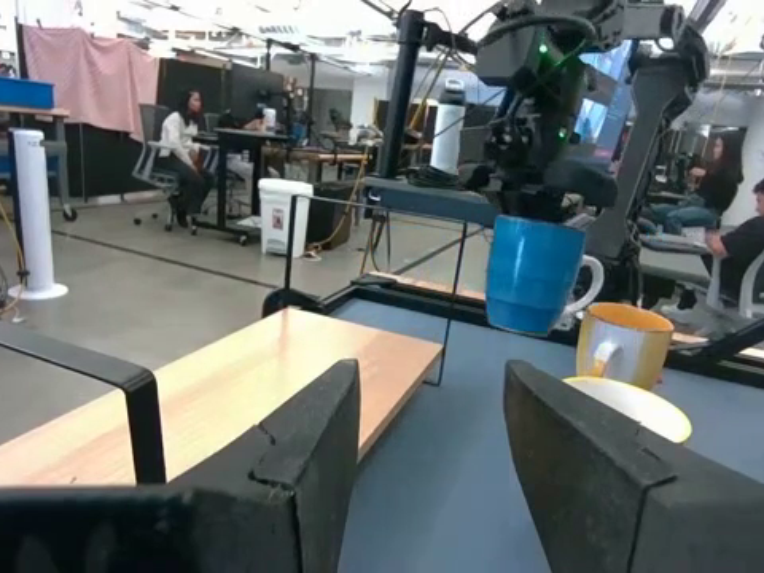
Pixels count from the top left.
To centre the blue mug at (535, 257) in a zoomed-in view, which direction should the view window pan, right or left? right
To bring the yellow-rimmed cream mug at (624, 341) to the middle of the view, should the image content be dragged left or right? left
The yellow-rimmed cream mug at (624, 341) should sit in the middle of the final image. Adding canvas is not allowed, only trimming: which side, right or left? left
